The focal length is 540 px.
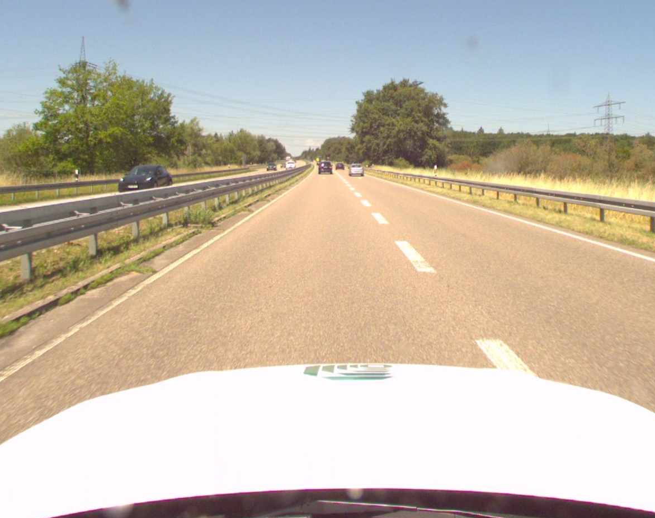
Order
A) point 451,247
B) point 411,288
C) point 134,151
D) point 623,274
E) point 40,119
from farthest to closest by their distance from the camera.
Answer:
1. point 134,151
2. point 40,119
3. point 451,247
4. point 623,274
5. point 411,288

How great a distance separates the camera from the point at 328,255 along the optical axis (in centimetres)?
924

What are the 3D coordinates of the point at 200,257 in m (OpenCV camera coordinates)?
(-2.10, -0.07, 9.20)

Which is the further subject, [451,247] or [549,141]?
[549,141]

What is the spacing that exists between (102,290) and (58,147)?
5152 cm

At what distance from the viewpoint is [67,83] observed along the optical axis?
52.3m

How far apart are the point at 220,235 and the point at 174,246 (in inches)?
64.2

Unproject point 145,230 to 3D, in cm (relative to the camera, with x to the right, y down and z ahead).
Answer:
(-400, -66, 1210)

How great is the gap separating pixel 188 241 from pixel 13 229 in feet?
13.1

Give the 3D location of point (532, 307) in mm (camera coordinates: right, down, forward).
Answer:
(2103, 468, 5672)

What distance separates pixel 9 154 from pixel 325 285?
54473 mm

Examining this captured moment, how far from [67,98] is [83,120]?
486 centimetres

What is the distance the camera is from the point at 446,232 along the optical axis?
11.8m

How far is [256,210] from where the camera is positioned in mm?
18084

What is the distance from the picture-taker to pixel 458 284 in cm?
685

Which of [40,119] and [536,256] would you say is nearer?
[536,256]

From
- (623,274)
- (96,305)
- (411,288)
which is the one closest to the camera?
(96,305)

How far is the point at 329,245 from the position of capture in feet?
33.4

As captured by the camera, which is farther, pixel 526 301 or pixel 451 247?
pixel 451 247

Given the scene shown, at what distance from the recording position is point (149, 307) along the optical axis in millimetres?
6087

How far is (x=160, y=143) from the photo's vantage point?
64.4m

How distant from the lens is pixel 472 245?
992 centimetres

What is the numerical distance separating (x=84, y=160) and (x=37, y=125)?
673 cm
